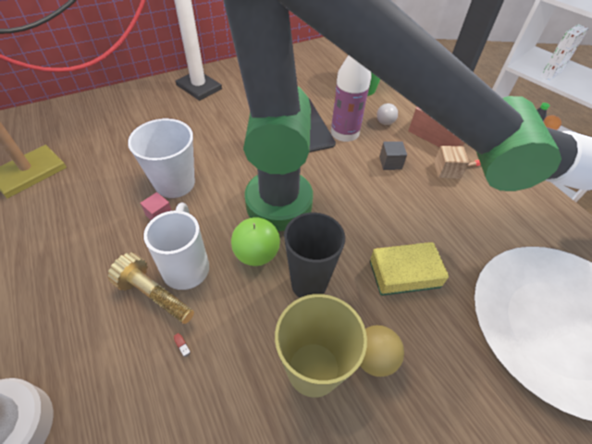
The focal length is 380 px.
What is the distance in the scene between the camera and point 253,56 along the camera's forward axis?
0.387 m

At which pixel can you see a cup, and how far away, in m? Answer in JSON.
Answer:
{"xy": [165, 143], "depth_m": 0.617}

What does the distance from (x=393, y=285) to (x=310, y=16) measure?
331mm

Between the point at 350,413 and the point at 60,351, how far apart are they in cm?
35.2

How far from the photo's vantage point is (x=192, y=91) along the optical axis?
77.6 cm

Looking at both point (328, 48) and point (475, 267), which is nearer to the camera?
point (475, 267)

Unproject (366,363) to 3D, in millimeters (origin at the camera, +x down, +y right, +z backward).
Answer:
(158, 79, -428)

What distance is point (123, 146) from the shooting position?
69.1cm

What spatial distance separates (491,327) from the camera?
1.585ft

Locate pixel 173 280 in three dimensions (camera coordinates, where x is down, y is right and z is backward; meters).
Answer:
(0.077, -0.160, -0.502)

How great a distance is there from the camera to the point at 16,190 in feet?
1.996

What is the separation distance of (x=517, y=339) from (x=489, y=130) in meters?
0.265

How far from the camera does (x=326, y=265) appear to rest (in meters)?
0.433

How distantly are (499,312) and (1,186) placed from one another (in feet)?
2.491

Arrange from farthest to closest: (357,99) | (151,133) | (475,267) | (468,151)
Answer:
(468,151), (357,99), (151,133), (475,267)

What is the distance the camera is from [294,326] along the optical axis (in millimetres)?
426

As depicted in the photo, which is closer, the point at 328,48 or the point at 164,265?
the point at 164,265

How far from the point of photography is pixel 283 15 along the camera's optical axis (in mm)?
368

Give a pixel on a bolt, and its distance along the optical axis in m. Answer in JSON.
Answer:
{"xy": [132, 275], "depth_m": 0.493}

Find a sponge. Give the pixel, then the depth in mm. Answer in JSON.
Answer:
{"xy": [408, 268], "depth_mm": 513}
